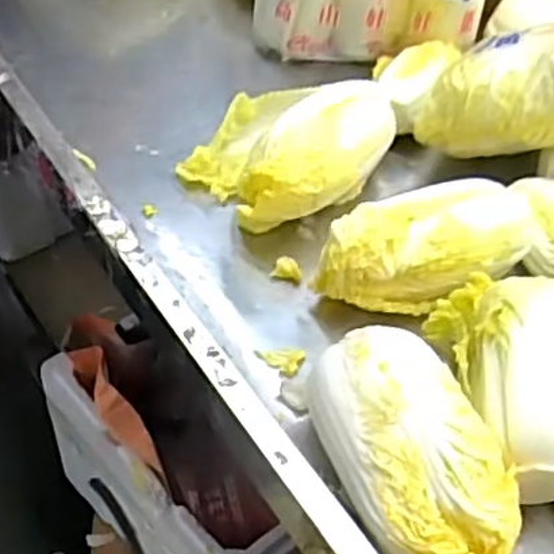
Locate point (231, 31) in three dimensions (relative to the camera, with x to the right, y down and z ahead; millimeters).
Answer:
(-47, -223, 794)

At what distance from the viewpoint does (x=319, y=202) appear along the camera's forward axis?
0.584 m

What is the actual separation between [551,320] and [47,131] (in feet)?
1.262

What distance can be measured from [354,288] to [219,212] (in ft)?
0.474

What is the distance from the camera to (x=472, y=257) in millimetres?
523

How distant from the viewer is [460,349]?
1.557 feet

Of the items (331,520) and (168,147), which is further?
(168,147)

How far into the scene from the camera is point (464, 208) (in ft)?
1.753

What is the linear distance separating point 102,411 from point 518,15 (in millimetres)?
541

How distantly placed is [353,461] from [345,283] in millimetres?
141

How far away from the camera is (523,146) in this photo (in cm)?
61.3

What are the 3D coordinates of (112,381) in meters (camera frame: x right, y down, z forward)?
(-0.177, 0.113, 0.828)

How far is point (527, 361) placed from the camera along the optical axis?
42.9cm

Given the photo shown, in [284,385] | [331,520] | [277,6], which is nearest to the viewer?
[331,520]

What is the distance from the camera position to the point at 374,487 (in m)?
0.396

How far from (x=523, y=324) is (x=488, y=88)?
23.1cm

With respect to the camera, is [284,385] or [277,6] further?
[277,6]

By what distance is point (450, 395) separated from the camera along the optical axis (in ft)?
1.364

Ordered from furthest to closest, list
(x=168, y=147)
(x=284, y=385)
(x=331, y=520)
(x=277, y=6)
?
(x=277, y=6) → (x=168, y=147) → (x=284, y=385) → (x=331, y=520)

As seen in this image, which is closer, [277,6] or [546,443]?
[546,443]

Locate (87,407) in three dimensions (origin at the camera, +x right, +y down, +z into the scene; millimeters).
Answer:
(-210, 144, 845)

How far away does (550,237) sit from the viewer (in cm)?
56.3

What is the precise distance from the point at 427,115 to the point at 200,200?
0.592 feet
